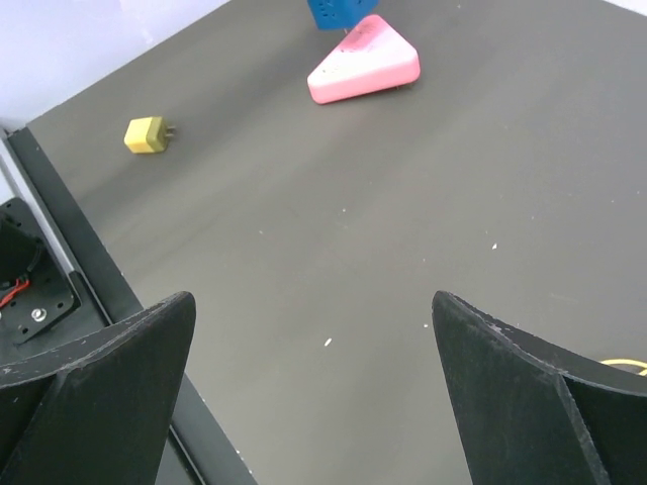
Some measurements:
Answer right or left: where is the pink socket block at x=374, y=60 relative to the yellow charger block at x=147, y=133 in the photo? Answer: Right
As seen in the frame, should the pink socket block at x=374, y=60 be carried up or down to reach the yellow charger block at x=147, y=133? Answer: Down
